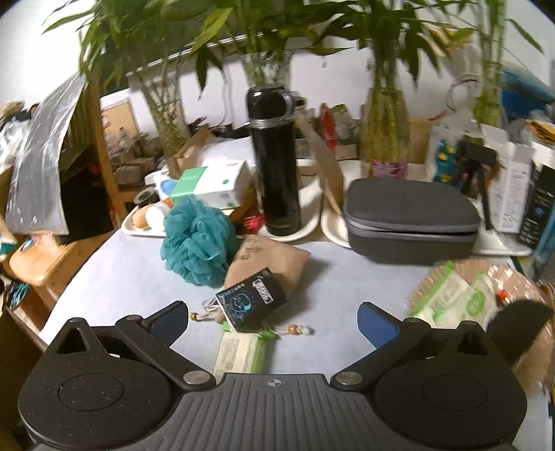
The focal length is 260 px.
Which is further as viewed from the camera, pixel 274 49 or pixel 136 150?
pixel 136 150

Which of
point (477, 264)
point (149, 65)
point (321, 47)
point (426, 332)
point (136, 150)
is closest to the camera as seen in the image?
point (426, 332)

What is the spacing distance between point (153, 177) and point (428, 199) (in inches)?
24.87

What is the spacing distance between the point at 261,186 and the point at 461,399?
1.245 ft

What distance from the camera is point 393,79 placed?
370 millimetres

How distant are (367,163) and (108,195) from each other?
30.00 inches

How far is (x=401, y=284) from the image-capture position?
0.323m

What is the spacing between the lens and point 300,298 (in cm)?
33.6

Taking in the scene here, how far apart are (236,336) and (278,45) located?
45.3 cm

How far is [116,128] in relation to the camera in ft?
3.553

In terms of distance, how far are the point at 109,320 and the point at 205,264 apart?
194mm

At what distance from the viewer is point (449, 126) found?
1.314 ft

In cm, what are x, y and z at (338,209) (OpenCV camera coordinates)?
(9.8, -4.9, 39.0)

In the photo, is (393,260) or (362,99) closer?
(393,260)

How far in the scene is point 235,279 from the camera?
1.077 feet

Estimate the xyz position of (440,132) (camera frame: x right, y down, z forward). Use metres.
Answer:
(0.331, -0.217, 0.410)

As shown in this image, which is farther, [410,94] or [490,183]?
[410,94]

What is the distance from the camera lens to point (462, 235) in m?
0.277

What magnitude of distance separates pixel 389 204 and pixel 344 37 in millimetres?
284

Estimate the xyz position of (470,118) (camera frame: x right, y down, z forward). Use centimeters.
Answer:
(39.6, -24.8, 37.1)

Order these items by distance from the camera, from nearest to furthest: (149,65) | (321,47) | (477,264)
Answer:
(477,264) < (321,47) < (149,65)

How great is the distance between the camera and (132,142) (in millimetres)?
1032

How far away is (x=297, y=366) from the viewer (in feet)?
0.871
